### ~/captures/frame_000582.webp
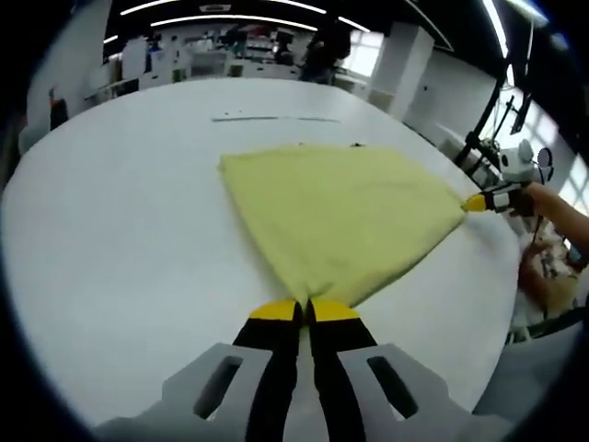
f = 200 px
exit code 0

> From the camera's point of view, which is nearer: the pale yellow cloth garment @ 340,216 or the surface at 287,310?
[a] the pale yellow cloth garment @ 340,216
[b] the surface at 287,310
b
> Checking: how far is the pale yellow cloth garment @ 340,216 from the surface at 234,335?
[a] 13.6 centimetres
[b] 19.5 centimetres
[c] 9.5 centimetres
a
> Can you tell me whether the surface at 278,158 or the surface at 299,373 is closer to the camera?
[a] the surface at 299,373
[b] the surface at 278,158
a
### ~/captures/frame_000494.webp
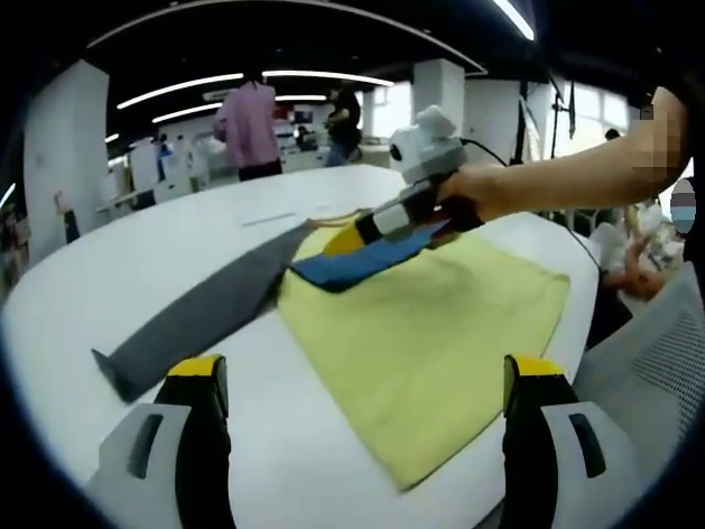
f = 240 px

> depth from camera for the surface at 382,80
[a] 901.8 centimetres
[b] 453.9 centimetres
b
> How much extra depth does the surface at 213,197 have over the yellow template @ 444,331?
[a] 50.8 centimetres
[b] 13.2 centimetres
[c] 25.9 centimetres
a
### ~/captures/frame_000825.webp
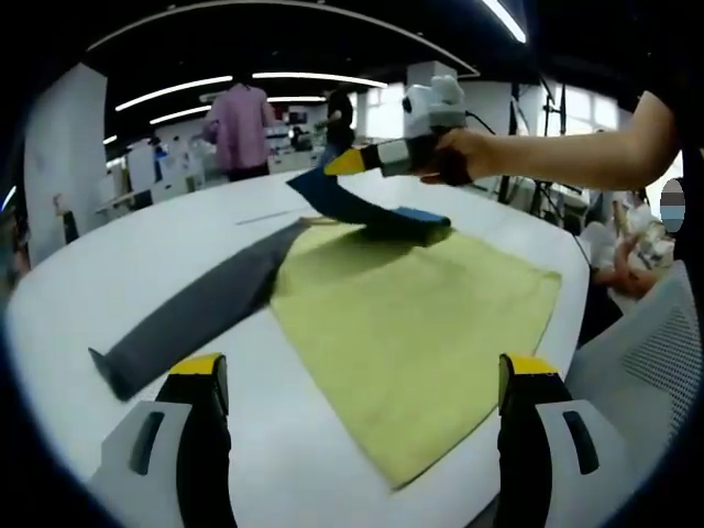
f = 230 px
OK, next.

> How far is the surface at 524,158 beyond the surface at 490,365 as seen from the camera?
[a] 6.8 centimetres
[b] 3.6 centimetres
b
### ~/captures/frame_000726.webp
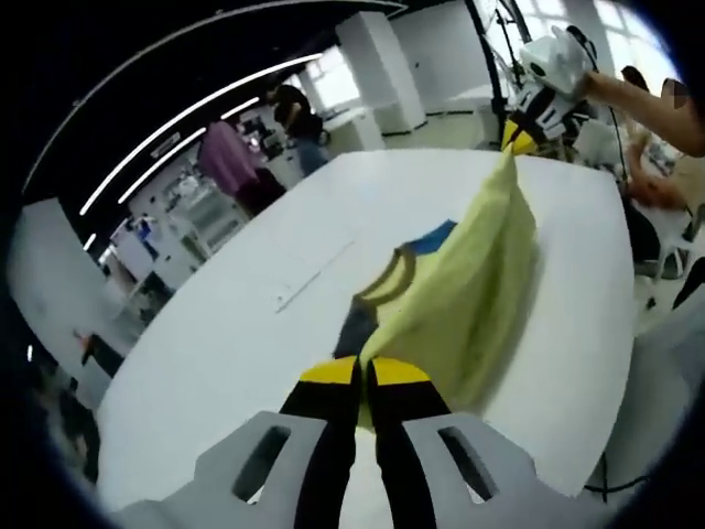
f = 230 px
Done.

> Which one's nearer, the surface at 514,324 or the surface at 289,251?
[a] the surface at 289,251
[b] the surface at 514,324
b
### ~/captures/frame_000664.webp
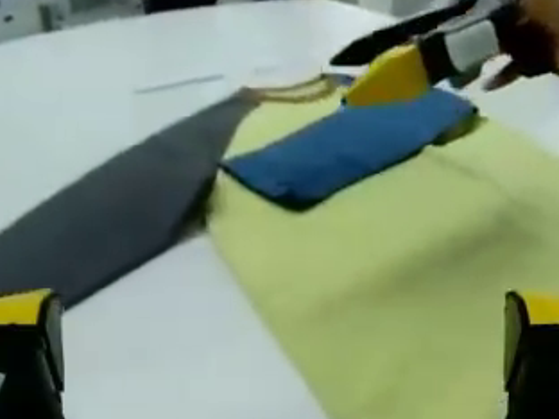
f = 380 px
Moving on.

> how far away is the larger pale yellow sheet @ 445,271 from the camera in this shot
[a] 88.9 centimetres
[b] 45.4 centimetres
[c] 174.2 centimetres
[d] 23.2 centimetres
d
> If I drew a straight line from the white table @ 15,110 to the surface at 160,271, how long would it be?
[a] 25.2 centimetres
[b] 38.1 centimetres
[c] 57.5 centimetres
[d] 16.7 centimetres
b
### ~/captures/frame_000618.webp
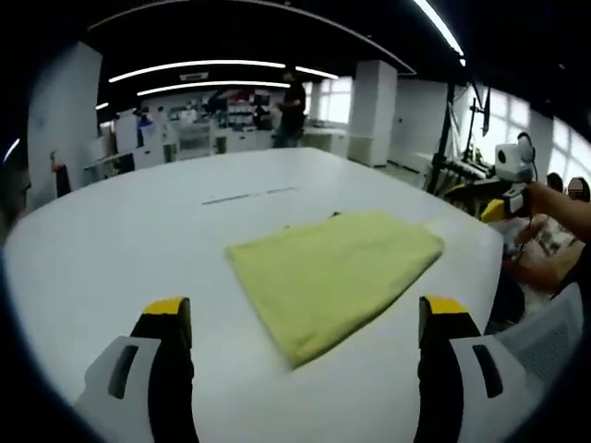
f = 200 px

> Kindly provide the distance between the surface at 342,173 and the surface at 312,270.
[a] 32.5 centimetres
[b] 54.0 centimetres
b
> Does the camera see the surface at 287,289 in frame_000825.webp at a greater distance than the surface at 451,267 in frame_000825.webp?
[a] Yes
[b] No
b
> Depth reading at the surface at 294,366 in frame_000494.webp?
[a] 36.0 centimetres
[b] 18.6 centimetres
b
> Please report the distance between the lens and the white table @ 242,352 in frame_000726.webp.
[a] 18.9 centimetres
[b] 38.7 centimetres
b
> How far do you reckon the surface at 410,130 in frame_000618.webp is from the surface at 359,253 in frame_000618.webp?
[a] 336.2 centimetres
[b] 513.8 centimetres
b
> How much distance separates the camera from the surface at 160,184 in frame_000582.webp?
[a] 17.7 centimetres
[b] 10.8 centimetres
a
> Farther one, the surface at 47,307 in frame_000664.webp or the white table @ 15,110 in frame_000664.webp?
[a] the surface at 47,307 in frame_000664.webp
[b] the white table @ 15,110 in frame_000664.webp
b
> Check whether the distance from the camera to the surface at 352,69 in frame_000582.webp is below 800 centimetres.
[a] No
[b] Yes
b
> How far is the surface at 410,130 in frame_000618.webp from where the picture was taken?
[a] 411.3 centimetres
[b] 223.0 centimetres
a
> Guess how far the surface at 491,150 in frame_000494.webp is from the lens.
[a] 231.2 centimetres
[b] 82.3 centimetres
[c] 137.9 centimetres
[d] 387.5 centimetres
d
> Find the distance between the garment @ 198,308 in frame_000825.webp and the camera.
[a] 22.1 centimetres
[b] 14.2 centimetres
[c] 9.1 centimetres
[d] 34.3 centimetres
a
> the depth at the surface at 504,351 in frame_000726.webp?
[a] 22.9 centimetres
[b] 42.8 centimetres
a
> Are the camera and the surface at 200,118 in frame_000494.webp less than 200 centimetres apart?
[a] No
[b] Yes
a
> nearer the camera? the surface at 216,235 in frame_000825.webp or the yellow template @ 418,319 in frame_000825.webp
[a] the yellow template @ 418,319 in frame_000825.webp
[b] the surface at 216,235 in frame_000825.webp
a
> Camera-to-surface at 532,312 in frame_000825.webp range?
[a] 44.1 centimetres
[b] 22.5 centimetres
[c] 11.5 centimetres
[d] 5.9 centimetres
b
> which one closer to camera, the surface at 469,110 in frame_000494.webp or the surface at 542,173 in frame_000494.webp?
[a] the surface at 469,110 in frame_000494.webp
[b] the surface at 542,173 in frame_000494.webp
b
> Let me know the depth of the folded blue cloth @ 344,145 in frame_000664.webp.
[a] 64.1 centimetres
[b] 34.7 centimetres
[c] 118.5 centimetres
b
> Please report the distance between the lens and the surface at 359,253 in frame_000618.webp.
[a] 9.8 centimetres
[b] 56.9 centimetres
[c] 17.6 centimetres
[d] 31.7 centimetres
d
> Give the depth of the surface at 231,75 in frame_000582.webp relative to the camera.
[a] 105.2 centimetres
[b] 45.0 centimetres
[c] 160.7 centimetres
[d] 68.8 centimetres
c
